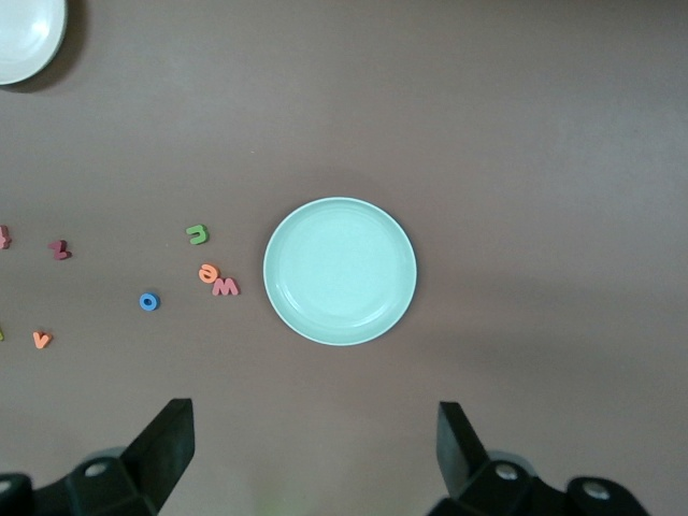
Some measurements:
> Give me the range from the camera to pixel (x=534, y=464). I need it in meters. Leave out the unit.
0.614
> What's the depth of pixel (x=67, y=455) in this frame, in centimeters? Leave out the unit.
65.3
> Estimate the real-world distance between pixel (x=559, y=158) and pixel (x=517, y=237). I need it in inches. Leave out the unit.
4.3
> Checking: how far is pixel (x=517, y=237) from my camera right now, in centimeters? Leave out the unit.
54.6
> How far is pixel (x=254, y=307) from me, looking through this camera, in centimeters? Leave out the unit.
58.5
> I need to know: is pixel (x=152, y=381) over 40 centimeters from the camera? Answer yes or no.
Yes
